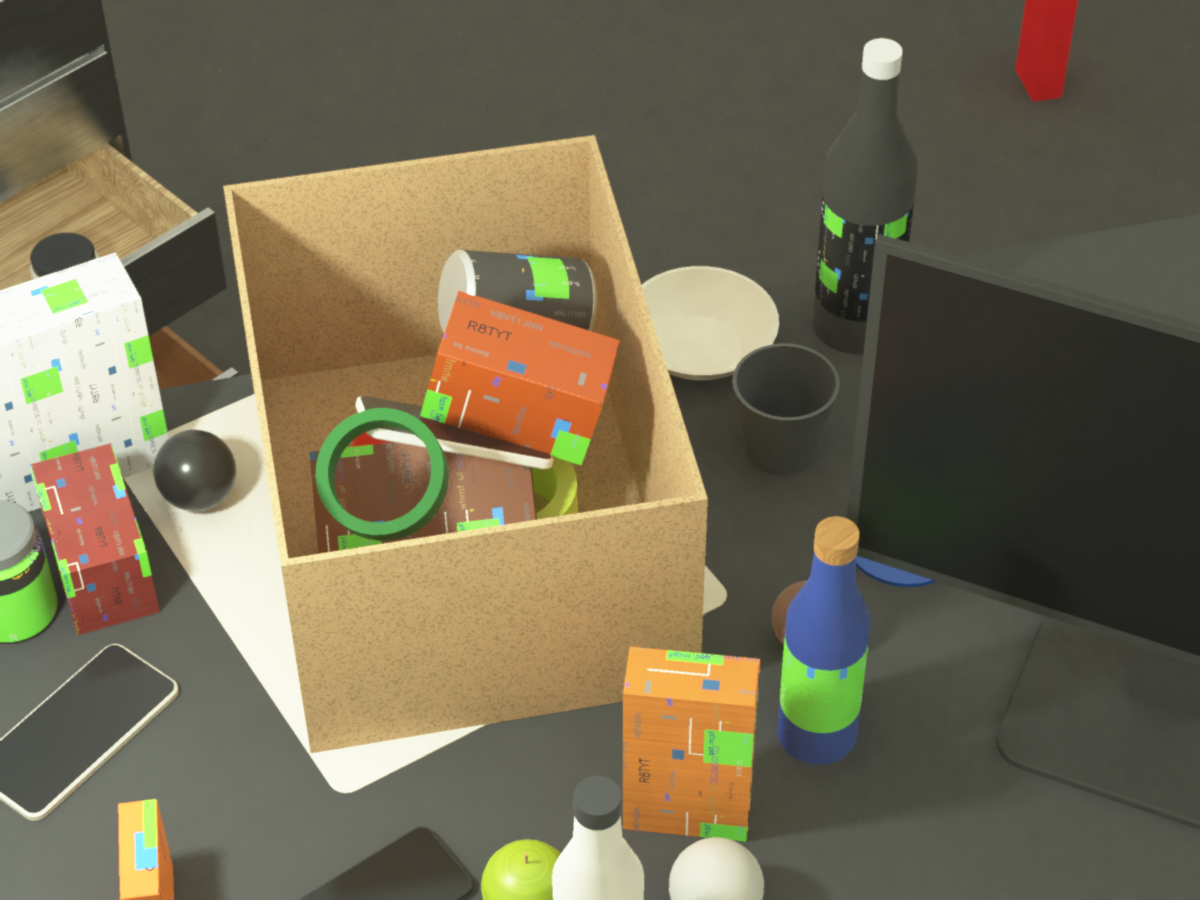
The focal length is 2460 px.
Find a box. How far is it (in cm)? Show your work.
Location: (520, 377)
Opposite edges: (438, 353), (603, 403)
Apparent size = √((603 − 438)² + (403 − 353)²) = 172 px
Actual size ≈ 12.7 cm
Depth = focal length × actual size / apparent size = 2460 × 12.7 / 172 = 181.6 cm
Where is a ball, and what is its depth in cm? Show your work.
Location: (194, 470)
Opposite edges: (153, 470), (235, 470)
Apparent size = 235 − 153 = 82 px
Actual size ≈ 6.5 cm
Depth = focal length × actual size / apparent size = 2460 × 6.5 / 82 = 195.0 cm
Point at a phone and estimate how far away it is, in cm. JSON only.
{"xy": [79, 729], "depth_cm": 185.4}
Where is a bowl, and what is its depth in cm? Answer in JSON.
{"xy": [708, 320], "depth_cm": 215.3}
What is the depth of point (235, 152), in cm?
361.0
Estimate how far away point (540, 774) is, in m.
1.834
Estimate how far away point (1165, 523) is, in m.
1.706
